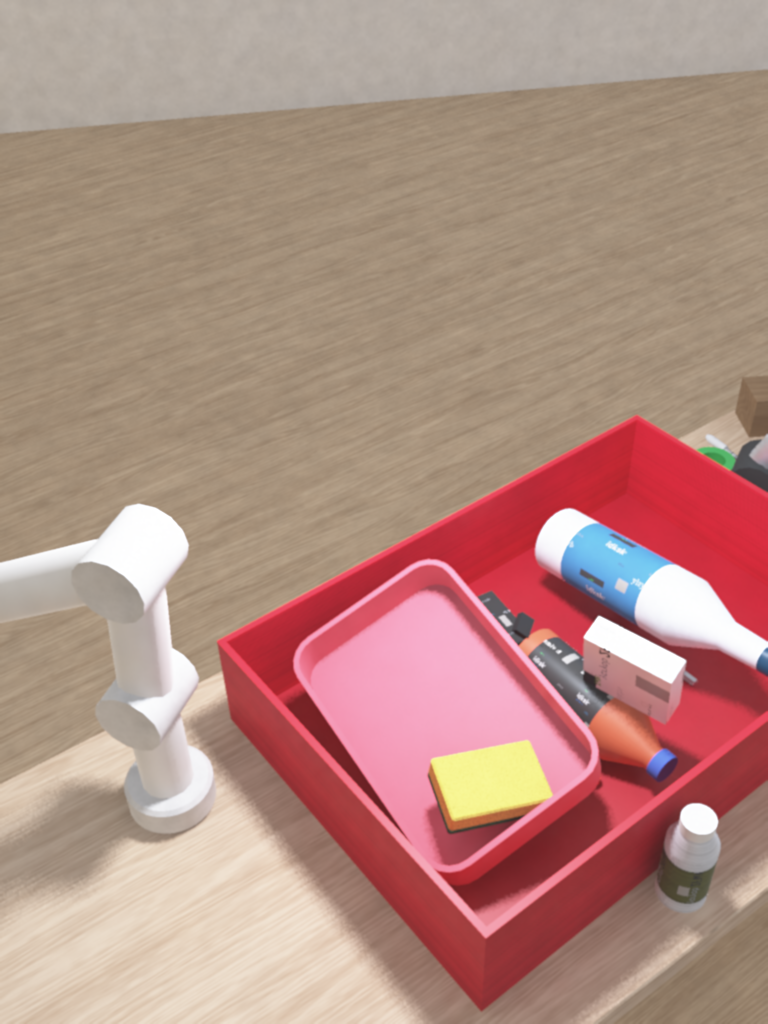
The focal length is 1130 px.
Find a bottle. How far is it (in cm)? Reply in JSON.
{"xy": [599, 708], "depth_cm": 110.3}
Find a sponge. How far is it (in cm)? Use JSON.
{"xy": [488, 786], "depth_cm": 101.9}
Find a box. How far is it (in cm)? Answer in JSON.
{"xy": [633, 670], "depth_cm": 104.6}
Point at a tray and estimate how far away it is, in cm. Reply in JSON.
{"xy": [441, 700], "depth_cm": 112.6}
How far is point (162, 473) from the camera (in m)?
2.604
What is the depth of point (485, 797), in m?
1.011
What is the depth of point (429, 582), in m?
1.193
